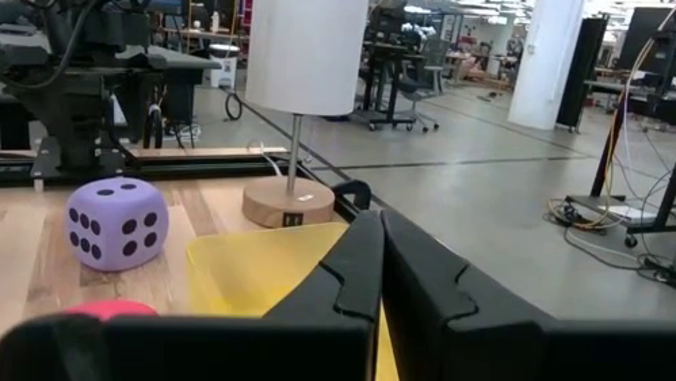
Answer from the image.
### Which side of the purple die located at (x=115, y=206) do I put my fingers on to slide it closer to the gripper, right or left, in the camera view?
left

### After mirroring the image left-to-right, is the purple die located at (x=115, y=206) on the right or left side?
right

